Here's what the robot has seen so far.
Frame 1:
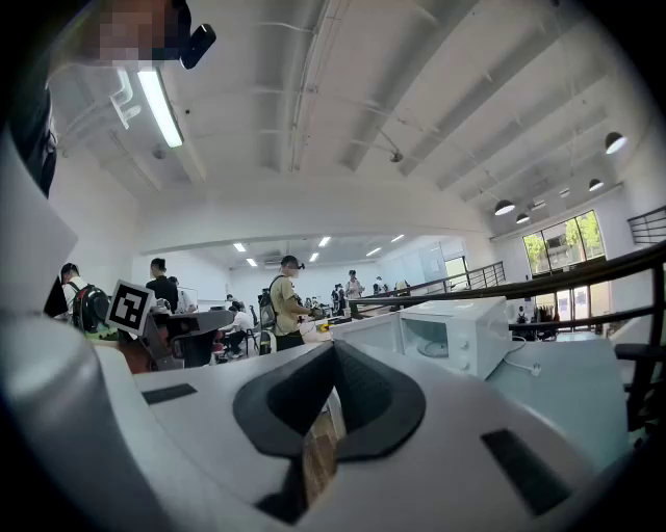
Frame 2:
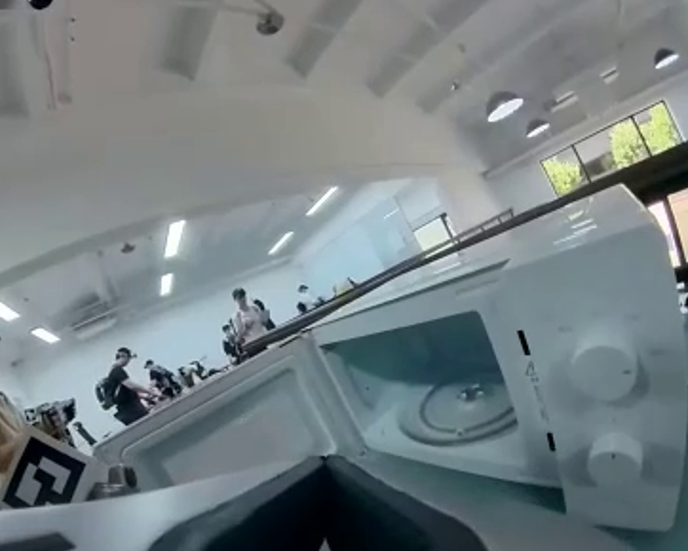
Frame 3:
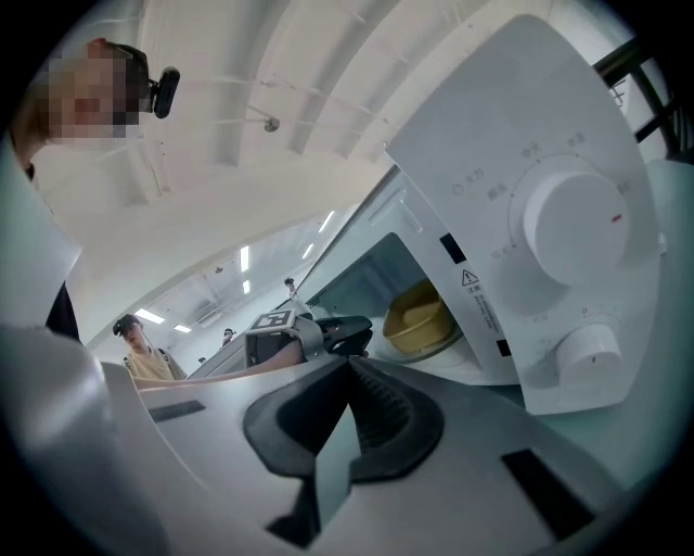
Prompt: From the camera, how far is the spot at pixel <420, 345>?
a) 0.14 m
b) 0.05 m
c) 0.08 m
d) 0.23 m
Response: d) 0.23 m

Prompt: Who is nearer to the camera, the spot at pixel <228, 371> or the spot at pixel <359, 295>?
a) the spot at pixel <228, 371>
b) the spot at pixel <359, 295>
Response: a) the spot at pixel <228, 371>

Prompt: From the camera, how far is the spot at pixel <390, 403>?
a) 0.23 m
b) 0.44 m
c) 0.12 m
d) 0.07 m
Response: d) 0.07 m

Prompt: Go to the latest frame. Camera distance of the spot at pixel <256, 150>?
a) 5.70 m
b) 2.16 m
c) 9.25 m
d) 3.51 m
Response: b) 2.16 m

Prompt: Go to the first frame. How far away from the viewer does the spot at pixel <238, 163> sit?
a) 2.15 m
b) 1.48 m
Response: a) 2.15 m

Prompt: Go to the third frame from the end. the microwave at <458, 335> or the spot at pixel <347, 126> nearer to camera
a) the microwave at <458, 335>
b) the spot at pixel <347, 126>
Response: a) the microwave at <458, 335>

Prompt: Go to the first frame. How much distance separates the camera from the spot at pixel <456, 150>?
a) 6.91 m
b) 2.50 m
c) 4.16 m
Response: b) 2.50 m

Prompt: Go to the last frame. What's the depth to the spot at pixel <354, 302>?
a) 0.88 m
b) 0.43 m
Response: b) 0.43 m

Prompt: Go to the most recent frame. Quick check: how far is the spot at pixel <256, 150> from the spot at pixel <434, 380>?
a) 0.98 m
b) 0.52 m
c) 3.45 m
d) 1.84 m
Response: c) 3.45 m

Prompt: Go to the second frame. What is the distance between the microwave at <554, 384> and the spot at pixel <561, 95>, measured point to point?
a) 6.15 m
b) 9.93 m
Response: a) 6.15 m

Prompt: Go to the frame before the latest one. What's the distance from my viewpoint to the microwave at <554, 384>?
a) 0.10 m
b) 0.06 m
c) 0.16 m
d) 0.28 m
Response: c) 0.16 m

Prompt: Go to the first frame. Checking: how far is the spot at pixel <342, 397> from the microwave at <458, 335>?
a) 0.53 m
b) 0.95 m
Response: a) 0.53 m

